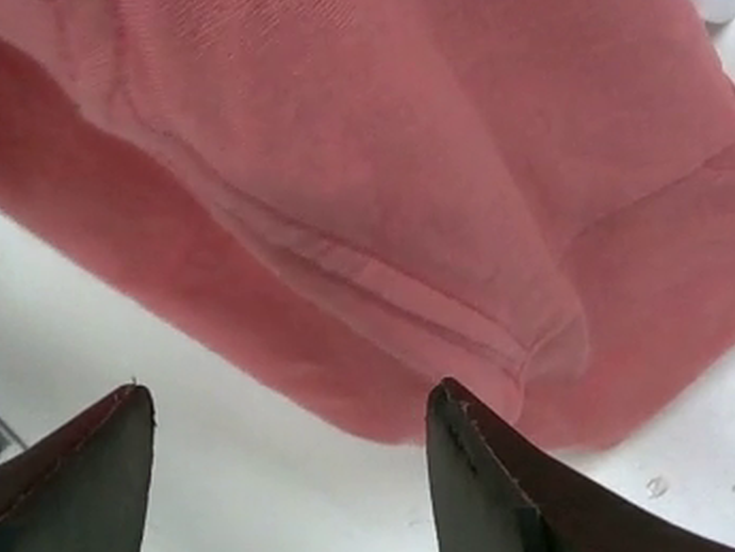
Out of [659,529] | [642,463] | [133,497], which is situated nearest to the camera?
[659,529]

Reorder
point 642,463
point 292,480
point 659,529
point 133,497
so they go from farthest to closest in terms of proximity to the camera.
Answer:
point 292,480, point 642,463, point 133,497, point 659,529

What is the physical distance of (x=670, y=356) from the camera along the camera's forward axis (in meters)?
0.286

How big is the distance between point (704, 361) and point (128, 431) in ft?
0.741

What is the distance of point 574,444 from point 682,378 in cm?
4.5

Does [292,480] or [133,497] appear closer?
[133,497]

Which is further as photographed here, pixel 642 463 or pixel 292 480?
pixel 292 480

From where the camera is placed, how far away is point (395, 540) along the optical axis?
0.346 meters

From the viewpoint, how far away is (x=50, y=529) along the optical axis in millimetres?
89

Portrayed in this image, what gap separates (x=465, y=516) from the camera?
11.2cm

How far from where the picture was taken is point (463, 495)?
0.113 metres

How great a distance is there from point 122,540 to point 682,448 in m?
0.249

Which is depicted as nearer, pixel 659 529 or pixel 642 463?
pixel 659 529

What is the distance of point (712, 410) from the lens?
1.043ft

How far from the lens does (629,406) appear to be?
0.301 m

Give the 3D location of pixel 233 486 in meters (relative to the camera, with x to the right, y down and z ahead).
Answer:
(-0.061, 0.096, 0.379)

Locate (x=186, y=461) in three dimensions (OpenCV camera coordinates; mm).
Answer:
(-86, 88, 392)

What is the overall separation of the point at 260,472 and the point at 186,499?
4.1 centimetres

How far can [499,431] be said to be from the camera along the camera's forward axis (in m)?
0.117

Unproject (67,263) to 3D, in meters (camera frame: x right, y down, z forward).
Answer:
(-0.167, -0.007, 0.458)

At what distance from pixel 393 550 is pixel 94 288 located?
8.41 inches

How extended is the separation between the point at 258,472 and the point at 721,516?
0.621 ft

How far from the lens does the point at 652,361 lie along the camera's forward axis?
0.939 feet
